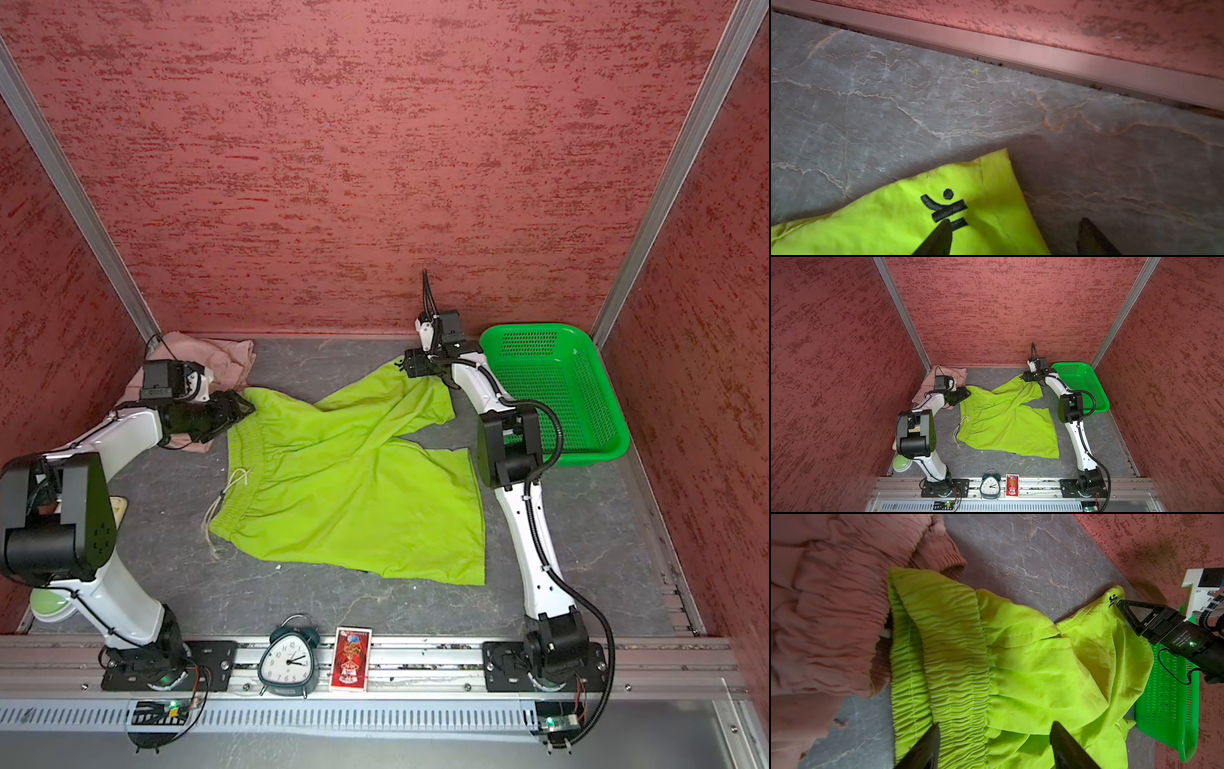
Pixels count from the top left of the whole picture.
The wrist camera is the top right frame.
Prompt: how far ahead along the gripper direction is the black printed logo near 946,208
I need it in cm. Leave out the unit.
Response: 1.5

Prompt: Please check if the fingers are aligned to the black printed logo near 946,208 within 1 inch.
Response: No.

